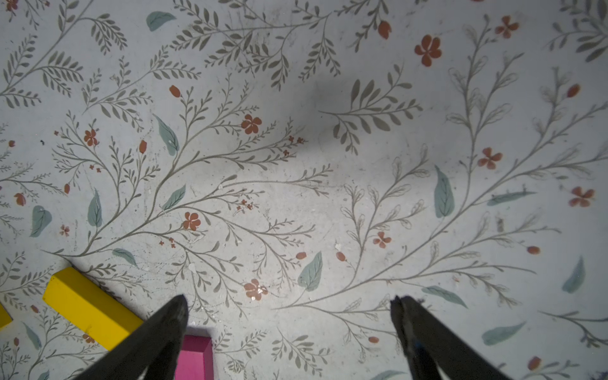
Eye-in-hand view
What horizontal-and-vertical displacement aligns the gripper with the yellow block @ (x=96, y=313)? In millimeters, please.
172 millimetres to the left; 85 millimetres down.
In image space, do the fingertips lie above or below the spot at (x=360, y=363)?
Above.
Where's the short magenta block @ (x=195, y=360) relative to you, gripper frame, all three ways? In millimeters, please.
85 millimetres to the left; 114 millimetres down; 36 millimetres forward.
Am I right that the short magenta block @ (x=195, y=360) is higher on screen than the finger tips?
No.
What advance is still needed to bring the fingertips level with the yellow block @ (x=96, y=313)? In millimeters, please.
Roughly 54 millimetres.
